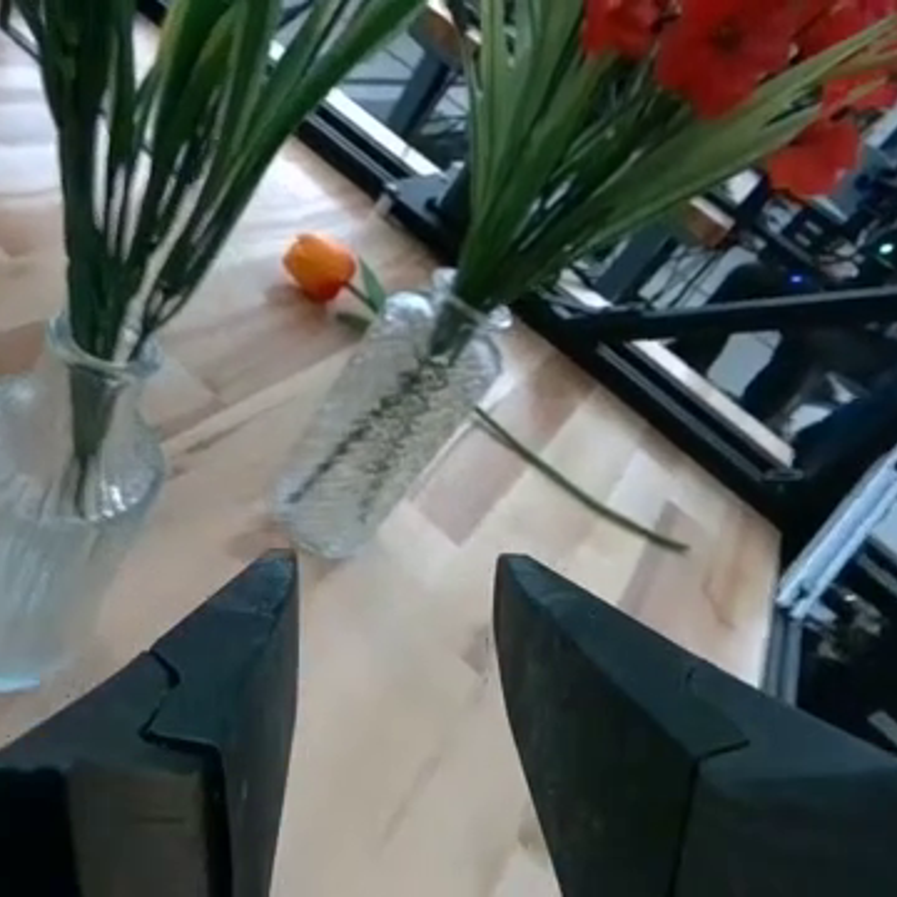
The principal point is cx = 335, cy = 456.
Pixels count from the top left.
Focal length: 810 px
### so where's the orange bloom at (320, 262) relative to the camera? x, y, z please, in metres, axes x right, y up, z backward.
(-0.009, 0.122, -0.514)

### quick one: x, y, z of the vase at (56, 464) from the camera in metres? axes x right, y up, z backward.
(-0.072, -0.002, -0.210)

